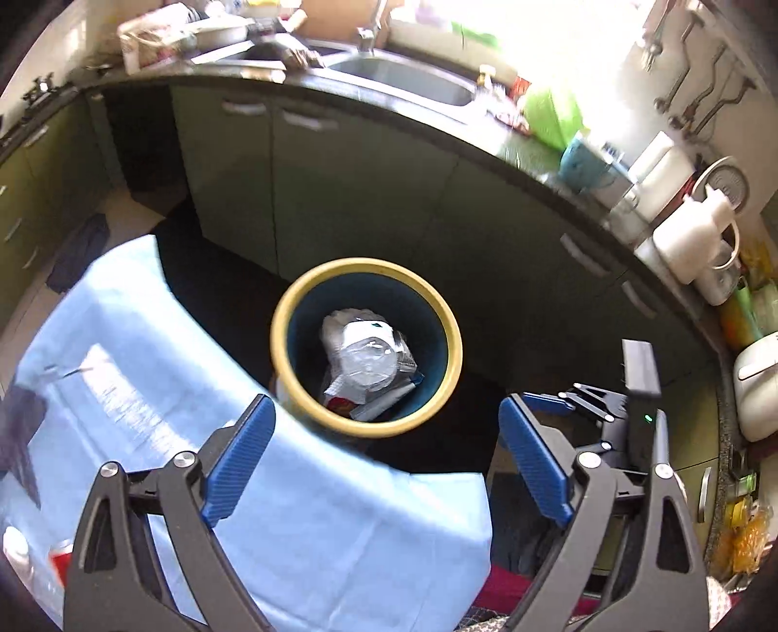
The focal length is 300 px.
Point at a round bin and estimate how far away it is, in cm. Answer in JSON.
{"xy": [412, 306], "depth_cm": 43.6}
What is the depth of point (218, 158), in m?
0.66
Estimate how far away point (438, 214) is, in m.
0.58
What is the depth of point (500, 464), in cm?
93.0
